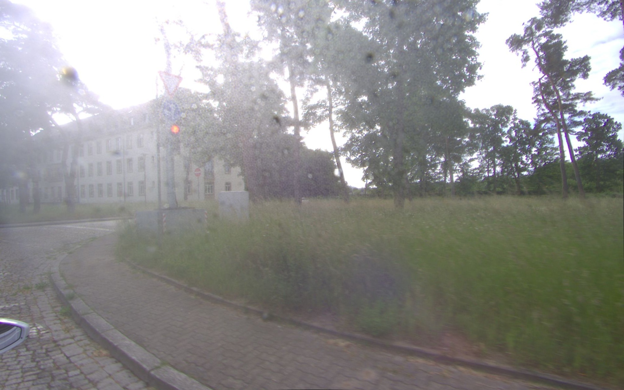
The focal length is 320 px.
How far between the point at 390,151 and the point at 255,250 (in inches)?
665

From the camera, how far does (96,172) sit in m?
55.2

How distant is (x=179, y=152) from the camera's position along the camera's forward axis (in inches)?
362

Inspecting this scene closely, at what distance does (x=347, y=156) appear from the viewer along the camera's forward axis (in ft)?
65.2

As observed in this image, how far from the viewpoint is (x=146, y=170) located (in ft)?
157

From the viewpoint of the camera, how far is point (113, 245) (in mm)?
10499

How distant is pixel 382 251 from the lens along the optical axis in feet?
13.9

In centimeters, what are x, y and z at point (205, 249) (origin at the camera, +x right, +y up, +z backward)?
(-206, -90, -617)

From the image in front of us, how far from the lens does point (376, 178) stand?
20907 mm

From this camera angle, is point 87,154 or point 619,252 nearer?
point 619,252

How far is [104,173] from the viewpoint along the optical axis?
5377 cm

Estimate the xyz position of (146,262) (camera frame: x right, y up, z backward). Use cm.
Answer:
(-348, -123, -667)

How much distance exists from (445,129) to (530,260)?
55.0 ft

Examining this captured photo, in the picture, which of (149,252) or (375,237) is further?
(149,252)

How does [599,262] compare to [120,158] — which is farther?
[120,158]

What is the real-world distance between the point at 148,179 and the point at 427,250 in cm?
5095

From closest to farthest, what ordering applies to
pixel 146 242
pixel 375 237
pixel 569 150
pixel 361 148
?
pixel 375 237
pixel 146 242
pixel 361 148
pixel 569 150

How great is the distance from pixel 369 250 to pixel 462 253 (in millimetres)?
1105

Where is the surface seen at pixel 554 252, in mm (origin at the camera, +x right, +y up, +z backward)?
(2545, -519, -3351)

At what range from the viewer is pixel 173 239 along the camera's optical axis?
7.33 metres

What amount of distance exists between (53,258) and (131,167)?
47.2 metres

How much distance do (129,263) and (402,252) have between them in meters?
6.00

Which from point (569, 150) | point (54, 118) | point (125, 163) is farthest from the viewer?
point (125, 163)
